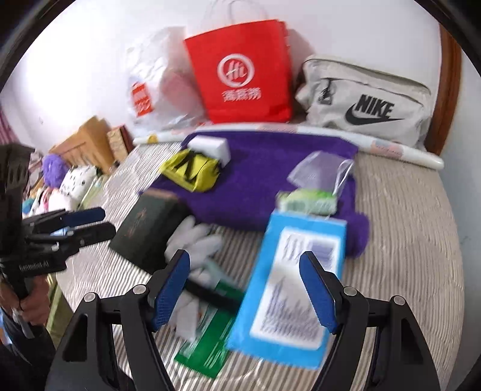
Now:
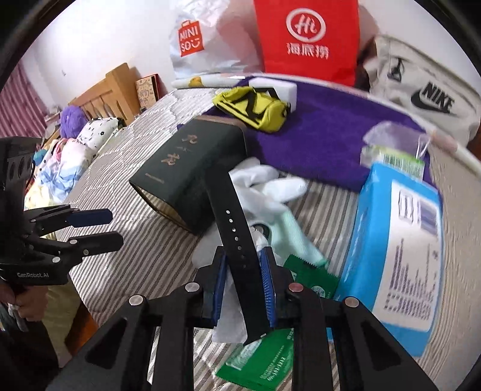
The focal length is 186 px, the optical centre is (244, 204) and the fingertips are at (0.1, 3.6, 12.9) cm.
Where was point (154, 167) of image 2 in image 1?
[121, 238]
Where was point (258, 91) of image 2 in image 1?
[195, 152]
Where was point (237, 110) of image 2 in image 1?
[178, 176]
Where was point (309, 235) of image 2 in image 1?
[231, 275]
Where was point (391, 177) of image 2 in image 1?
[285, 224]
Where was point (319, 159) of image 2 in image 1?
[243, 209]
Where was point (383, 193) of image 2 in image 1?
[272, 241]
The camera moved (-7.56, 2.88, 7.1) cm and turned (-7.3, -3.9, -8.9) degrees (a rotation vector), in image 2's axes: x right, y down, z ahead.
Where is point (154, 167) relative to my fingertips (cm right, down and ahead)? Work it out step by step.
Same point in image 1: (121, 238)
Lens distortion: too large to triangulate
Depth by eye ~ 16.5 cm
Right of the camera ~ -8.9 cm
Down from the camera ~ -3.7 cm
Offset = (right, down, depth) - fingertips = (-8.9, -3.7, 16.5) - (0.1, 3.6, 12.9) = (-9.0, -7.3, 3.6) cm
Between the fingers? no
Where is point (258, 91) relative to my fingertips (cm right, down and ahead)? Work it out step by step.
Same point in image 1: (195, 152)
Lens distortion: too large to triangulate
Depth by eye ~ 26.0 cm
Right of the camera ~ 2.3 cm
Down from the camera ~ -18.4 cm
Offset = (right, down, depth) - fingertips = (2.3, -18.4, 26.0) - (0.1, 3.6, 12.9) = (2.2, -22.0, 13.1) cm
Between the fingers? no
